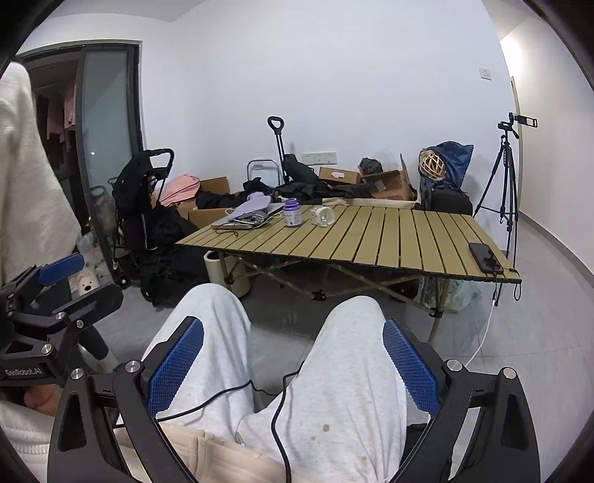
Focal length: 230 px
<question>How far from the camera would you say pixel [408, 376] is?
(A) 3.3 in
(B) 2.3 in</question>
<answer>A</answer>
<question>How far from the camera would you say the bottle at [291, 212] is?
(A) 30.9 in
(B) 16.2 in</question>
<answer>A</answer>
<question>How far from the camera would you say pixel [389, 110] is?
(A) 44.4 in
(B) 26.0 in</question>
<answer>A</answer>
